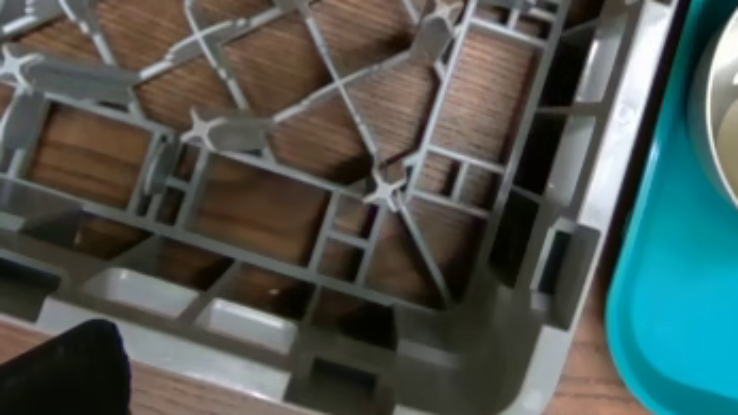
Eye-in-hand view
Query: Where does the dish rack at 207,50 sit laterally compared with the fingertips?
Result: Left 9.7 cm
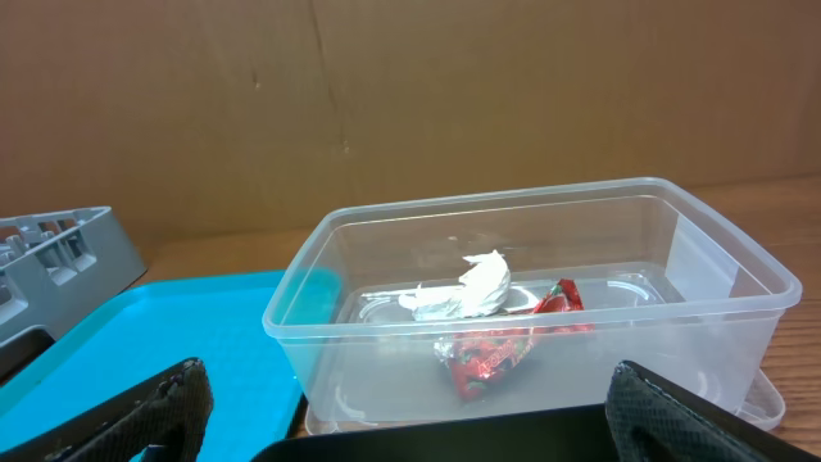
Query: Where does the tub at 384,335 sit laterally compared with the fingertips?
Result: Left 1.4 cm
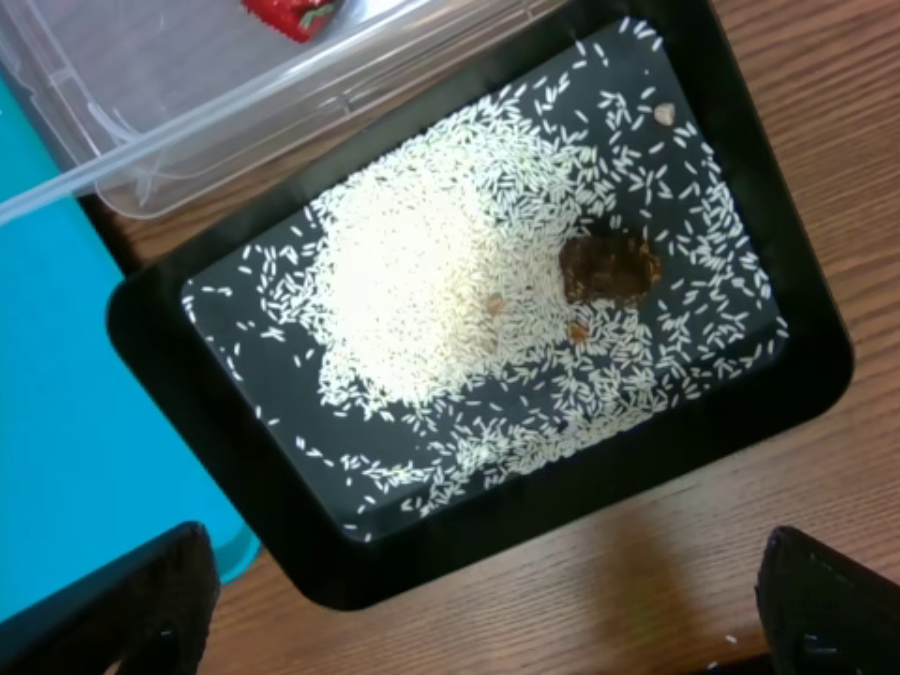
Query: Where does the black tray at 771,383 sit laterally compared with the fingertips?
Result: Right 13.2 cm
